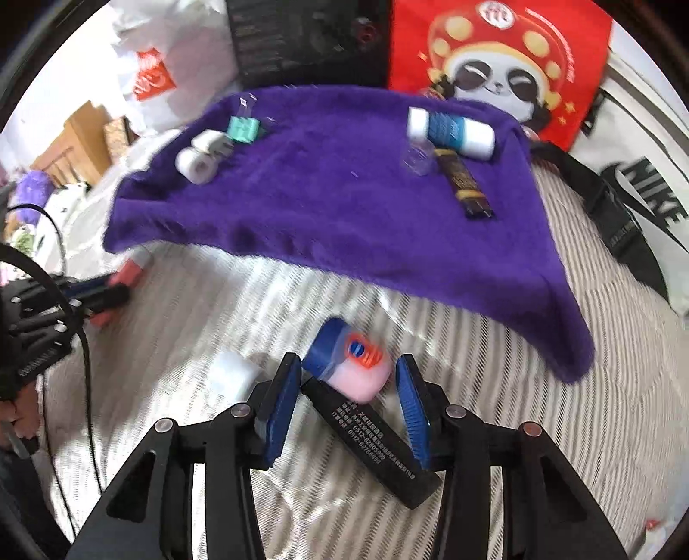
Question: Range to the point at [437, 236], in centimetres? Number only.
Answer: 15.9

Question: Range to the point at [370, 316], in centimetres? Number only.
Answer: 14.0

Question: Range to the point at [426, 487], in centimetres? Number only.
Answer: 9.1

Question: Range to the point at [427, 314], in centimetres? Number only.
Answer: 13.9

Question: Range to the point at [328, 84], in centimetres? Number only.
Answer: 25.4

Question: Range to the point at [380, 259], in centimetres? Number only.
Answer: 12.5

